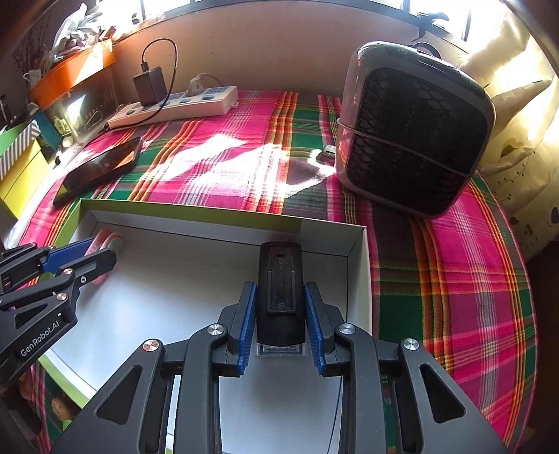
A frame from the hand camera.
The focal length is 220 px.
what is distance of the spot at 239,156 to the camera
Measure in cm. It's 21.1cm away.
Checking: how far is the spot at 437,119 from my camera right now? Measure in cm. The depth is 9.4cm.
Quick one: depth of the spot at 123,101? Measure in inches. 15.2in.
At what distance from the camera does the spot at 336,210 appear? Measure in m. 0.170m, roughly.
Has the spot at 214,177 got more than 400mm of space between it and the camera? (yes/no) No.
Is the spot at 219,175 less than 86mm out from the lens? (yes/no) No.
